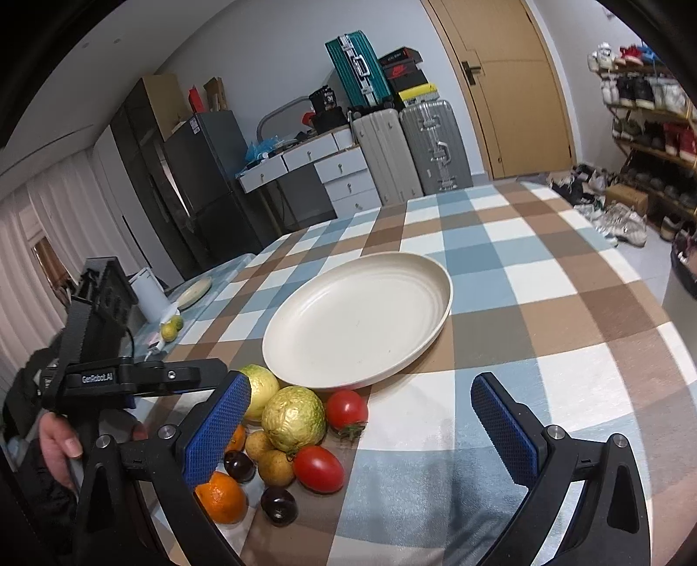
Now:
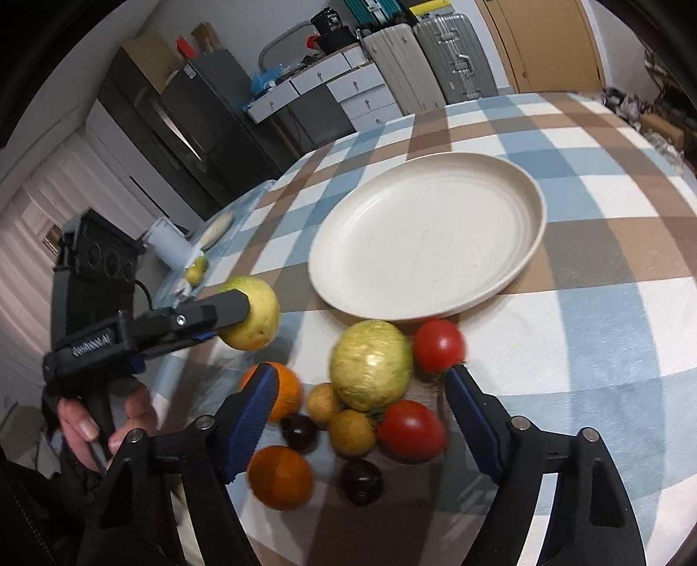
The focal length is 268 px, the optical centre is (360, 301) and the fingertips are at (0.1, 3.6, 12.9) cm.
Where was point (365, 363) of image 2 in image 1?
[285, 414]
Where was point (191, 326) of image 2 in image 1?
[178, 381]
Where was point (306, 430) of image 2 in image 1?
[242, 463]
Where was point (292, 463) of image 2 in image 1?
[231, 488]
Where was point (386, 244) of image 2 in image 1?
[326, 330]
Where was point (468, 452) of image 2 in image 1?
[363, 491]
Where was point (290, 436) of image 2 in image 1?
[230, 467]
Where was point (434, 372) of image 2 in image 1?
[339, 428]
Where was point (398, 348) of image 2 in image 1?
[310, 406]
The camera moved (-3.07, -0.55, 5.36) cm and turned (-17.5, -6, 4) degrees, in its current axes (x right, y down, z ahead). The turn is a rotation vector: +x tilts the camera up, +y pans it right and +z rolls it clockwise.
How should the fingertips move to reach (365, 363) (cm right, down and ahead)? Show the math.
In image 1: (285, 414)
Lens distortion: too large to triangulate
Estimated depth ≈ 12.9 cm
Right of the camera = (x - centre x) · depth / focal length = (365 - 360) · 12.9 / 268 = 0.2 cm
Down from the camera = (y - centre y) · depth / focal length = (363 - 301) · 12.9 / 268 = 3.0 cm
Offset = (right, down, depth) - fingertips = (0.2, 3.0, 12.9) - (0.1, 3.6, 12.9) = (0.1, -0.6, 0.0) cm
Would the fingertips close on that exact spot? yes
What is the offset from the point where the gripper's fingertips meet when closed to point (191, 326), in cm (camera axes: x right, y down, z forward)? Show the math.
In image 1: (178, 381)
Lens distortion: too large to triangulate
Estimated depth ≈ 12.3 cm
Right of the camera ≈ -9.2 cm
Down from the camera ≈ 1.3 cm
Offset = (right, down, depth) - fingertips = (-9.2, 1.3, 12.3) - (0.1, 3.6, 12.9) = (-9.3, -2.3, -0.6) cm
Would the fingertips close on that exact spot? no
